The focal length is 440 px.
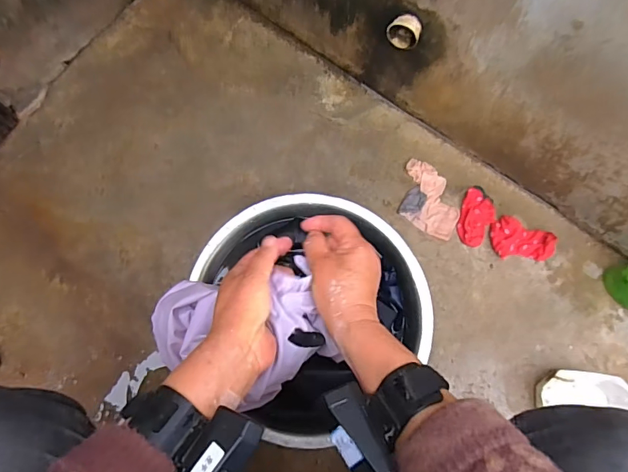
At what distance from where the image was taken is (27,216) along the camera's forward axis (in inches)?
27.80

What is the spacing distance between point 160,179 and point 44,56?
28.3 cm

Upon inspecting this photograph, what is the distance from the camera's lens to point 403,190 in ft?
2.532

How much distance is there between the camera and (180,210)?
2.411 ft

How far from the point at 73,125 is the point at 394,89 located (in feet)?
1.887

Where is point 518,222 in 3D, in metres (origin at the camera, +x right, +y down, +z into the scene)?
(0.343, -0.024, 0.759)

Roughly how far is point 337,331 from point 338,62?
584mm

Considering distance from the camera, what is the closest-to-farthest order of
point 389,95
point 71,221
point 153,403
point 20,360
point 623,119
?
point 153,403 < point 623,119 < point 20,360 < point 71,221 < point 389,95

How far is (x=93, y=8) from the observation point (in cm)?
73.5

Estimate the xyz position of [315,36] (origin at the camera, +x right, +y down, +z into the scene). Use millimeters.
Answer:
(3, -365, 786)

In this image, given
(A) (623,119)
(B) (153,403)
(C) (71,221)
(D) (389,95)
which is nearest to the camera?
(B) (153,403)

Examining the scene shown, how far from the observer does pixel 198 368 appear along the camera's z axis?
33.1 cm

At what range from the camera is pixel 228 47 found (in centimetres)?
81.1

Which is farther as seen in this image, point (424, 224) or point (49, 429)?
point (424, 224)

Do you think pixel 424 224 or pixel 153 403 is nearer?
pixel 153 403

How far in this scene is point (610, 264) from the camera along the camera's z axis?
77.0 centimetres

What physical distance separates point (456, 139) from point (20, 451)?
2.480 ft

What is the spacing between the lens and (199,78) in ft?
2.609

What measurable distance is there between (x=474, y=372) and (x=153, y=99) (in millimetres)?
710

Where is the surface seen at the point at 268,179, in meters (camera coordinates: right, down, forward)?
(-0.082, -0.100, 0.766)

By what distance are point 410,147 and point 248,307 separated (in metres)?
0.533

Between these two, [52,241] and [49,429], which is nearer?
[49,429]

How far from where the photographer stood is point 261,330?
0.367 m
